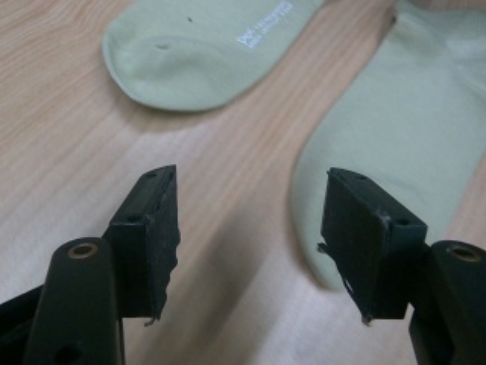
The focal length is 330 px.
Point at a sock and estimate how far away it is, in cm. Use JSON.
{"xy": [445, 84], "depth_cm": 18.3}
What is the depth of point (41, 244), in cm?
13.2
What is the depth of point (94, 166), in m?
0.146
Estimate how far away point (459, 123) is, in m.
0.174
